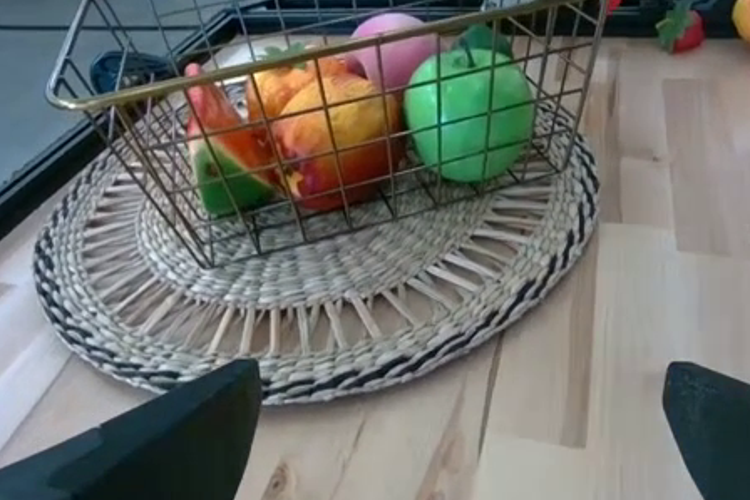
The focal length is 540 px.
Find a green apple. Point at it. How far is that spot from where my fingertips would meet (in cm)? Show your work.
Where the fingertips would meet: at (466, 385), depth ≈ 11.0 cm
Green apple: at (442, 101), depth ≈ 31.2 cm
Ahead = object depth - fingertip depth = 31.2 - 11.0 = 20.2 cm
Right of the fingertips ≈ 0.5 cm
Down from the fingertips ≈ -12.8 cm
Total distance = sqrt(ahead^2 + right^2 + down^2) = sqrt(20.2^2 + 0.5^2 + (-12.8)^2) = 23.9 cm
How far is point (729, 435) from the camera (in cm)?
8.8
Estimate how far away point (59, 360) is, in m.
0.303
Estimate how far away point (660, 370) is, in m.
0.261
